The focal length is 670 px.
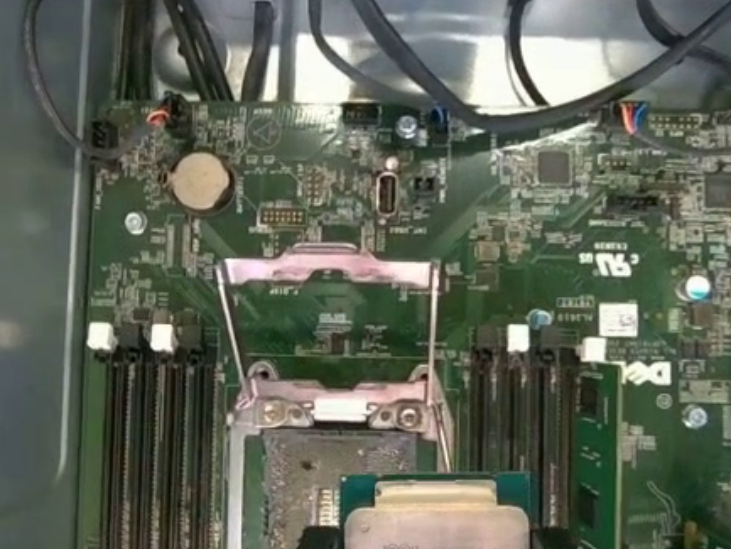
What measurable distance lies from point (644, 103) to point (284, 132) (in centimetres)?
12.2

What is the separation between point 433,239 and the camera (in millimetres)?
233

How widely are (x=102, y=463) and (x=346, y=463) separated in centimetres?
8.4

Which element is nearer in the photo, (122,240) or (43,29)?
(43,29)

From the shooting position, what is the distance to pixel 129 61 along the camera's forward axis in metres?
0.259

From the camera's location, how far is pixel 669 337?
225 mm

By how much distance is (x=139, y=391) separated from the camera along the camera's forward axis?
0.230 m

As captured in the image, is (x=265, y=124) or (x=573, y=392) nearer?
(x=573, y=392)

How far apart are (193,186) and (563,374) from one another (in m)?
0.141

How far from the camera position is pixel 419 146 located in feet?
0.775

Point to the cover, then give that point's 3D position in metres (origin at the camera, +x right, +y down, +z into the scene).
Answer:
[331,304], at (-0.011, 0.011, 0.233)

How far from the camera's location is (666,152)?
0.757 feet

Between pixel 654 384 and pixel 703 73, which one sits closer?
pixel 654 384

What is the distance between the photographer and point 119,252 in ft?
0.784

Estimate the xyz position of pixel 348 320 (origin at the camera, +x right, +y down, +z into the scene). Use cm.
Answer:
(-0.6, 1.6, 23.2)

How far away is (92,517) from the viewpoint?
0.230 m

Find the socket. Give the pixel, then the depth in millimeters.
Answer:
(306, 497), 221 millimeters

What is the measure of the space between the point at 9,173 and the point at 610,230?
191 mm

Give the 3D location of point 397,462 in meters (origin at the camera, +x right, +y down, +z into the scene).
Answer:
(0.011, 0.062, 0.221)
